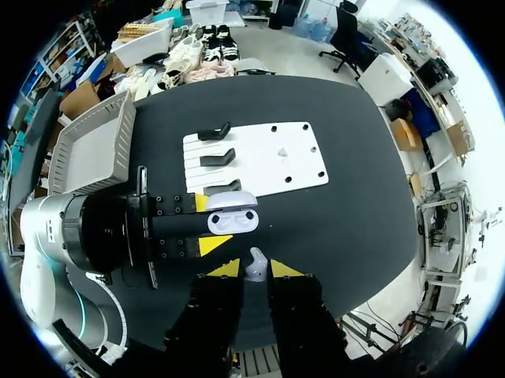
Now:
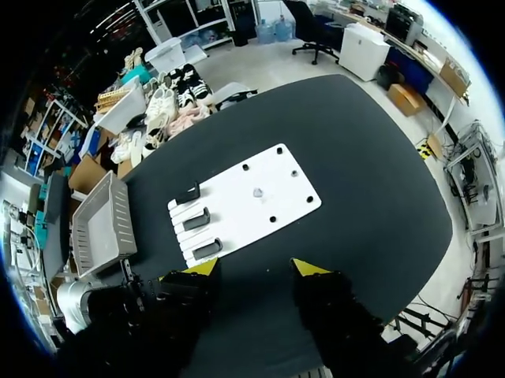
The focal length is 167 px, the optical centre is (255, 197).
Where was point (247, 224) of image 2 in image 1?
[264, 177]
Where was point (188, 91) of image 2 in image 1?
[218, 49]
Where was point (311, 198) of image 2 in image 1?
[322, 173]
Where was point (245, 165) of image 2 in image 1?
[274, 127]
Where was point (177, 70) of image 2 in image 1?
[213, 26]
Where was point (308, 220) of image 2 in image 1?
[315, 191]
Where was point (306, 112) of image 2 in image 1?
[332, 107]
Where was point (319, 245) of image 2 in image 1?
[319, 215]
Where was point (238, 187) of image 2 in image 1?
[264, 142]
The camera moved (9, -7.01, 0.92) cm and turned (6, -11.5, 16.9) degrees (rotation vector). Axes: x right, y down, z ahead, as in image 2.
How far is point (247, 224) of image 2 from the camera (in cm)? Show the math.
In image 1: (264, 177)
Lens distortion: small
Corrected for the turn = (264, 177) rotated by (-6, 11.5, -16.9) degrees = (294, 187)
Parallax in x = 294 − 247 = 47 px
Pixels from centre = 294 − 255 = 39 px
Depth = (focal length × move right − pixels from centre × move ahead) ÷ parallax = (167 × 9 − 39 × 0.92) ÷ 47 = (1503 − 35.88) ÷ 47 = 1467.12 ÷ 47 = 31.2 cm
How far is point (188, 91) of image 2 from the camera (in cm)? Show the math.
In image 1: (218, 49)
Lens distortion: too large to triangulate
Depth by eye ≈ 71.9 cm
